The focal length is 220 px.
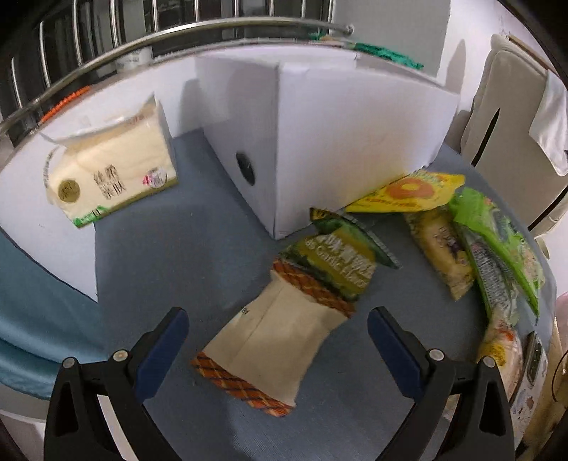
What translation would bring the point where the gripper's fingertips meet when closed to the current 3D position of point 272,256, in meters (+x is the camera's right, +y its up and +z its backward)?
(-0.005, 0.027, -0.021)

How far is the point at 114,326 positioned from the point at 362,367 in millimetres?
168

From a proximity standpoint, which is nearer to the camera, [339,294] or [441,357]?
[441,357]

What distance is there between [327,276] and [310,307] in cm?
2.1

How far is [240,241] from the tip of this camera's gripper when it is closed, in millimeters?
55

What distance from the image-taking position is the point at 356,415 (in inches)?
3.61

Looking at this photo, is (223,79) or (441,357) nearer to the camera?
(441,357)

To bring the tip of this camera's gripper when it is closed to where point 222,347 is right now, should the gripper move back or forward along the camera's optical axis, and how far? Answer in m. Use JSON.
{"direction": "back", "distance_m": 0.027}

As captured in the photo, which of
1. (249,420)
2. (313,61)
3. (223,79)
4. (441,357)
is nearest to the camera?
(441,357)

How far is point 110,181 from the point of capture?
148mm

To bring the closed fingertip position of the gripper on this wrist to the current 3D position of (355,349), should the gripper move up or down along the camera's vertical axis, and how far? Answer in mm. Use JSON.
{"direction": "down", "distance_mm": 28}

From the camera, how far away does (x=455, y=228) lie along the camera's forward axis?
149 mm

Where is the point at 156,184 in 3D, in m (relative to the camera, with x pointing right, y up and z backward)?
(-0.119, 0.058, -0.181)

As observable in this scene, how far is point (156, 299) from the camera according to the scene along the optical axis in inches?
5.10

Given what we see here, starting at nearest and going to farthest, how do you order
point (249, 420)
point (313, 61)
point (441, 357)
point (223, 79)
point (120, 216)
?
point (441, 357)
point (249, 420)
point (223, 79)
point (120, 216)
point (313, 61)

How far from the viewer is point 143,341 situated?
0.233ft

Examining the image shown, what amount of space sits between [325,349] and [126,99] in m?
0.339

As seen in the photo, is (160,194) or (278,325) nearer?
(278,325)

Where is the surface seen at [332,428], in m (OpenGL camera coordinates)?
(0.029, -0.103, -0.088)

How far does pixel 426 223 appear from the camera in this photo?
0.502 ft

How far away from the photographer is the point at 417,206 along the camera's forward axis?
5.31 inches

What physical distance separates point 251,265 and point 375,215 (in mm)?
115

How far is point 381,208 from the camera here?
151 millimetres

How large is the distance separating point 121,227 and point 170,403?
155 millimetres

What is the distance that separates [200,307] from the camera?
5.07 inches

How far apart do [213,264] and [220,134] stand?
11.8 cm

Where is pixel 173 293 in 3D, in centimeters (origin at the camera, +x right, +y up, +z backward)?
(-7.2, -3.2, -13.3)
